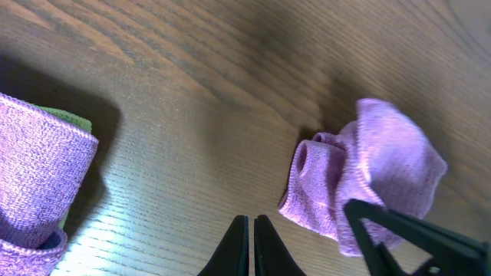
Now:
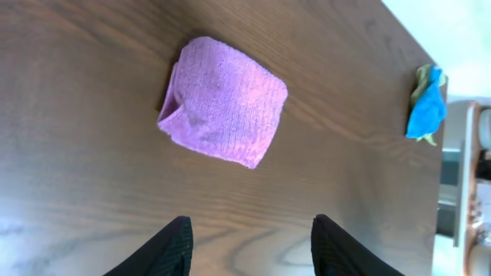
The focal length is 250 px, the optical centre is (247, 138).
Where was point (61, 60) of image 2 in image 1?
[180, 120]
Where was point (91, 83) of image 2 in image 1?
[205, 145]
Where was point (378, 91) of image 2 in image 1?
out of view
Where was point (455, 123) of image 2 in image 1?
out of view
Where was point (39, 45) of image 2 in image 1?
[163, 106]
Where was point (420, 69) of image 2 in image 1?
out of view
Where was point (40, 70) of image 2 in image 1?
[160, 131]
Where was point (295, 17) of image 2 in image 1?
[444, 59]
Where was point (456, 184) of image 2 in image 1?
out of view
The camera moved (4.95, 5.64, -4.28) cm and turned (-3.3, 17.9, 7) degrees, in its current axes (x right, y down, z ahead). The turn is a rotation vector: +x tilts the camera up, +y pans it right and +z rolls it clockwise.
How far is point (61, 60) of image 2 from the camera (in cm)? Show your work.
In image 1: (180, 120)
Lens distortion: small
With the camera's turn undone = (180, 120) rotated by (3.3, -17.9, -7) degrees = (82, 116)
Shift in y = 116 - 60 = 56 px
Pixels from centre = 116 - 138 = -22 px
Depth = (focal length * move down - pixels from centre * move ahead) / shift = (250 * 5.64 - (-22) * (-4.28)) / 56 = (1410 - 94.16) / 56 = 1315.84 / 56 = 23.5 cm
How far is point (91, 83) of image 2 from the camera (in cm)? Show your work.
In image 1: (205, 145)
Lens distortion: small
With the camera's turn undone = (205, 145) rotated by (3.3, -17.9, -7) degrees = (118, 141)
Shift in y = 141 - 83 = 58 px
Pixels from centre = 141 - 138 = 3 px
Depth = (focal length * move down - pixels from centre * move ahead) / shift = (250 * 5.64 - 3 * (-4.28)) / 58 = (1410 - (-12.84)) / 58 = 1422.84 / 58 = 24.5 cm
